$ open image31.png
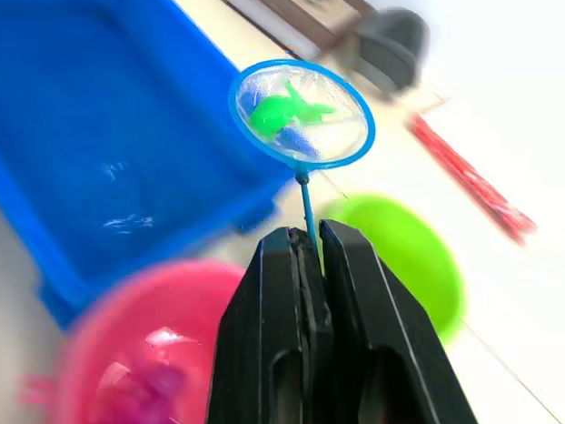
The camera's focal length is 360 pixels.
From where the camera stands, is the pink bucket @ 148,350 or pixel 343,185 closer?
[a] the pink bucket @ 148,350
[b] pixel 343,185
a
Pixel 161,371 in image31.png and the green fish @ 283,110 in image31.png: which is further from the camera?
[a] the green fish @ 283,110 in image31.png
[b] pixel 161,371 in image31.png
b
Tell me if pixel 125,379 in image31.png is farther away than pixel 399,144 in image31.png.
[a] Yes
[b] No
b
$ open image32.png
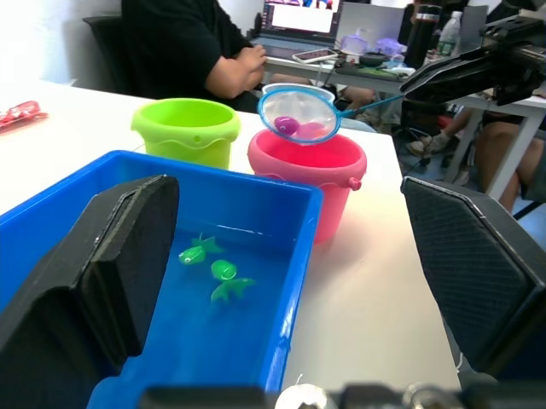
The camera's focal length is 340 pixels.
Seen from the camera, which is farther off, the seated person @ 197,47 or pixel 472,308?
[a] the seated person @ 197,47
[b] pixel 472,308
a
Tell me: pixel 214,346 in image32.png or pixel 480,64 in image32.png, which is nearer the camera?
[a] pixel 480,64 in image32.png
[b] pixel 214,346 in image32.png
b
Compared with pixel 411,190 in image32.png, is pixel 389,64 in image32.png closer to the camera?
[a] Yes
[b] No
b
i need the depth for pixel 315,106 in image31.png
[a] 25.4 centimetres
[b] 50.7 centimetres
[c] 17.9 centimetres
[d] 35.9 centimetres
c
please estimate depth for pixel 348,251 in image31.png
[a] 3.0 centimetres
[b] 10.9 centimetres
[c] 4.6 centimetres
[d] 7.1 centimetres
d
